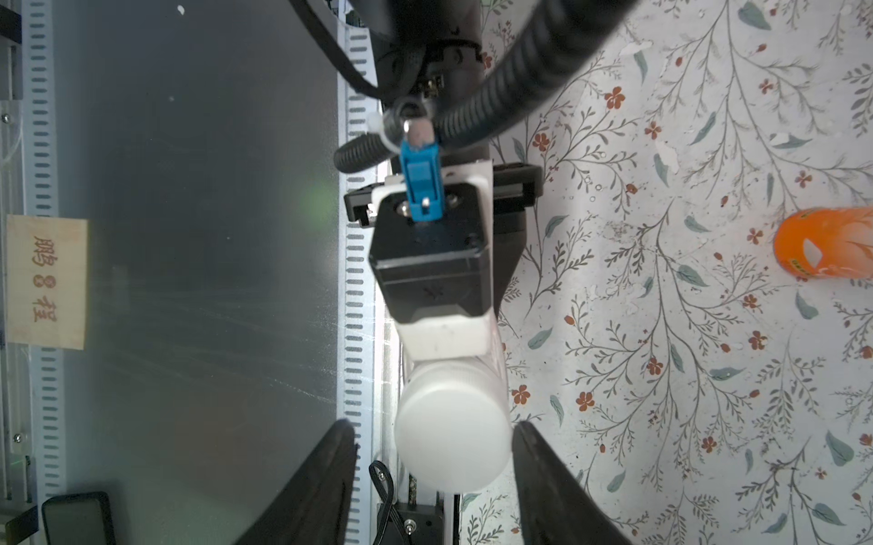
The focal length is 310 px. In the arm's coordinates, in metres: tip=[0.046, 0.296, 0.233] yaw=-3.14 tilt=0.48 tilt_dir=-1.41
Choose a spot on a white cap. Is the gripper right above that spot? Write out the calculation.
White cap: at (453, 432)
Where the gripper would land: (435, 437)
Offset right in the picture ≈ 0.006 m
Offset up in the picture ≈ 0.001 m
Picture right, in the arm's axes = (cos(yaw), sin(yaw)) = (cos(-3.14), sin(-3.14)) = (-1.000, -0.002)
Picture up, in the arm's axes = (-sin(yaw), cos(yaw)) = (0.002, -1.000)
Move = offset right × picture right + offset up × picture up = 0.006 × (-1.000, -0.002) + 0.001 × (0.002, -1.000) = (-0.006, -0.001) m
Target = tip + move = (0.046, 0.296) + (-0.006, -0.001) = (0.040, 0.295) m
Distance to move = √((-0.006)² + (-0.001)²) = 0.006 m
Lined up (within 0.02 m)? 0.006 < 0.02, so yes
